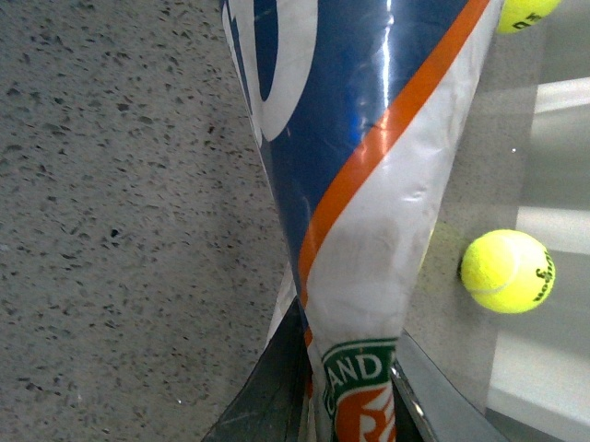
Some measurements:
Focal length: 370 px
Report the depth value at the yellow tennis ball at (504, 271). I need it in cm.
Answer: Approximately 27.3 cm
